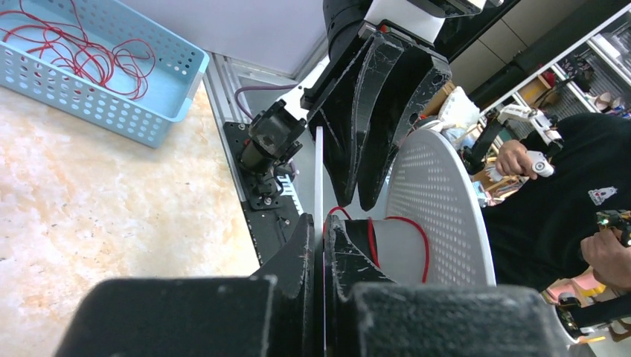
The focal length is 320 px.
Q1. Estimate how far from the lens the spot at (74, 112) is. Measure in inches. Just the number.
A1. 18.2

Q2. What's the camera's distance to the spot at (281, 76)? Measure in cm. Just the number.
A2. 88.1

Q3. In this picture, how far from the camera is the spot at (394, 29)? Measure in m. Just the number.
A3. 0.223

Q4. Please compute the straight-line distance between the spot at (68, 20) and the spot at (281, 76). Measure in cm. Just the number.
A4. 46.8

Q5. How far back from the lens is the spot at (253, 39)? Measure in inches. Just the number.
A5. 30.1

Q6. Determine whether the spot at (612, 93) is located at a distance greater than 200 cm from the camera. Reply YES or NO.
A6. YES

